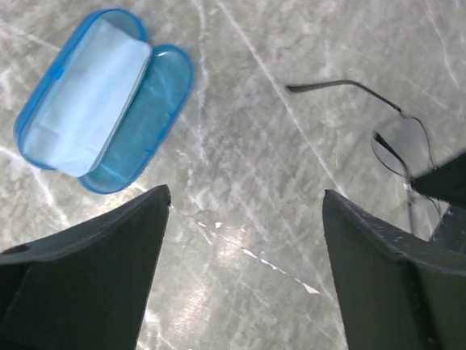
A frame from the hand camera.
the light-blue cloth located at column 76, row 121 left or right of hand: left
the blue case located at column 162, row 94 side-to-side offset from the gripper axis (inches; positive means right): -3.7
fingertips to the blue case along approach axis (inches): 7.0
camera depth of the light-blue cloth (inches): 11.6
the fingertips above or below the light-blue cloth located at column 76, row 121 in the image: below
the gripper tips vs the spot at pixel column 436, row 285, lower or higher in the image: higher
